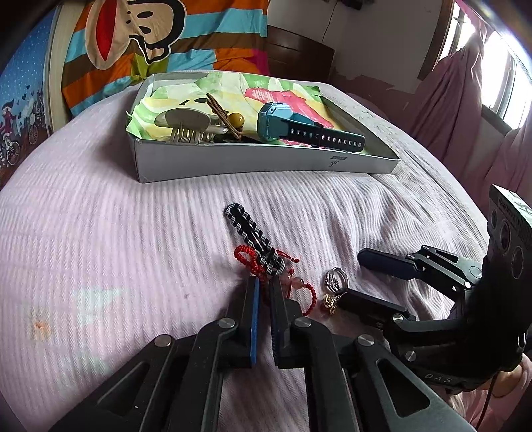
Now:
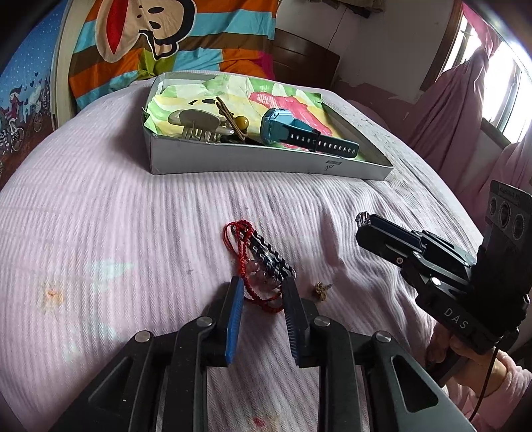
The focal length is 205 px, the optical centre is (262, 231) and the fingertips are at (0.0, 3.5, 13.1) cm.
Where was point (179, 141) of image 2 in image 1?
[166, 144]
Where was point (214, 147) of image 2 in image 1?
[205, 148]
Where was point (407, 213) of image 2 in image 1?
[417, 208]
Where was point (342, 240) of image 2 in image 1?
[352, 247]
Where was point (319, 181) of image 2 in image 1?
[324, 180]
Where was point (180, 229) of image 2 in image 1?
[171, 246]
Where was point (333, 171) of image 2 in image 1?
[338, 167]
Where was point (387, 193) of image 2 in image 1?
[396, 187]
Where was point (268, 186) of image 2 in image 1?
[269, 189]
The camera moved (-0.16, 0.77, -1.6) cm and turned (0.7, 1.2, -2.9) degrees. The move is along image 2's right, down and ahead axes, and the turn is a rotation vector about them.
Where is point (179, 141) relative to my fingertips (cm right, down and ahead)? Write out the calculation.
Same point in image 1: (166, 144)
Lens distortion: too large to triangulate
Estimated depth ≈ 13.0 cm
Right of the camera ≈ -6.1 cm
Down from the camera ≈ -6.6 cm
Offset = (right, down, depth) - fingertips = (-6.1, -6.6, 13.0) - (0.0, 3.5, 13.1) = (-6.1, -10.1, -0.1) cm
Between the fingers? no
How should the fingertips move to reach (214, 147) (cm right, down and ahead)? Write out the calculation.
Same point in image 1: (205, 148)
Lens distortion: small
With the camera's turn undone = (205, 148) rotated by (-0.7, -1.2, 2.9) degrees = (205, 148)
Parallax in x = 205 - 214 = -9 px, too small to triangulate
Estimated depth ≈ 14.5 cm
Right of the camera ≈ -3.7 cm
Down from the camera ≈ -6.5 cm
Offset = (right, down, depth) - fingertips = (-3.7, -6.5, 14.5) - (0.0, 3.5, 13.1) = (-3.7, -10.0, 1.4) cm
Between the fingers? no
